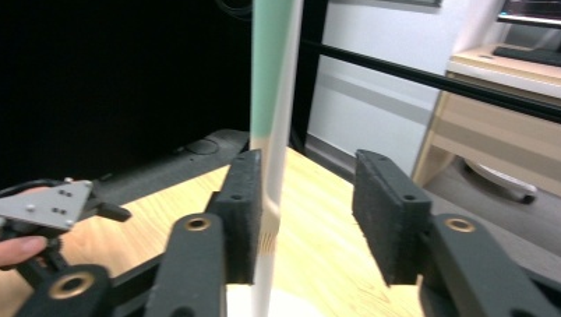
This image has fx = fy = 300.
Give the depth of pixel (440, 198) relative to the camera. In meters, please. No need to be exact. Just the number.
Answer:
1.65
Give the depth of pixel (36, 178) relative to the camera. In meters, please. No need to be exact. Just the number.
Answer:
1.26
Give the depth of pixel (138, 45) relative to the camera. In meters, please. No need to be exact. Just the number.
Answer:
1.30
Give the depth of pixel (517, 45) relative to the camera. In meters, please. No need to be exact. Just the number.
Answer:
1.62
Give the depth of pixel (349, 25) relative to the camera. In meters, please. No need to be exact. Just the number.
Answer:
1.54
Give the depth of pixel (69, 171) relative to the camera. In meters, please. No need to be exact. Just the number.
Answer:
1.34
